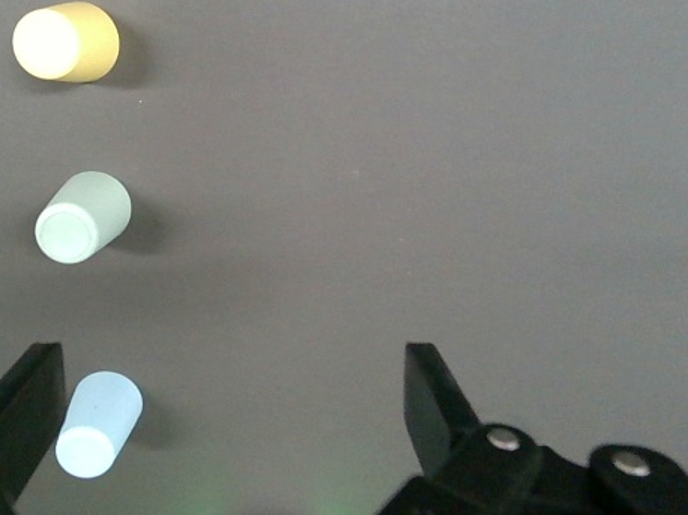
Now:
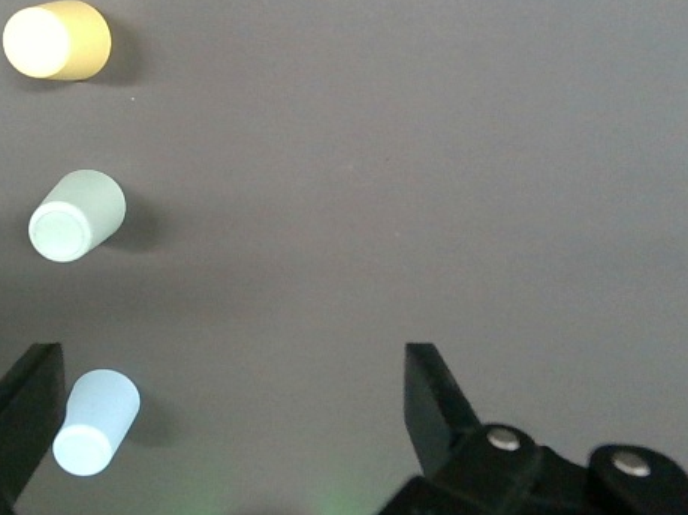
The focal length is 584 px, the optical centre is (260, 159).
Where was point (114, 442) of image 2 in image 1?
[117, 444]
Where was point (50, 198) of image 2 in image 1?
[56, 200]
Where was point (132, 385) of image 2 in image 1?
[135, 387]
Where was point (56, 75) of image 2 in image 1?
[65, 77]
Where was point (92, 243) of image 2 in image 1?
[98, 245]
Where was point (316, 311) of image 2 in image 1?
[320, 315]
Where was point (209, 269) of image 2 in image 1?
[214, 272]
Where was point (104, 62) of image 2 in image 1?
[112, 64]
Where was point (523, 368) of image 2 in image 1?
[526, 375]
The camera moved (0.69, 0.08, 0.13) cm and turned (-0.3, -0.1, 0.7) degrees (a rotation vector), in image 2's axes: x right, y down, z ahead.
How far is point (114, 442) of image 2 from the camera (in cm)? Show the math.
Match in image 1: (117, 444)
Lens distortion: small
Corrected for the turn = (117, 444) rotated by (0.3, 0.1, -0.7) degrees = (122, 442)
Shift in x = 122 - 114 = 8 px, too small to triangulate
Depth ≈ 56.3 cm
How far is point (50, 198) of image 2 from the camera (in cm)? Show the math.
Match in image 1: (56, 200)
Lens distortion: small
Corrected for the turn = (56, 200) rotated by (0.3, 0.1, -0.7) degrees = (58, 199)
Shift in x = 58 - 50 = 8 px, too small to triangulate
Depth ≈ 51.7 cm
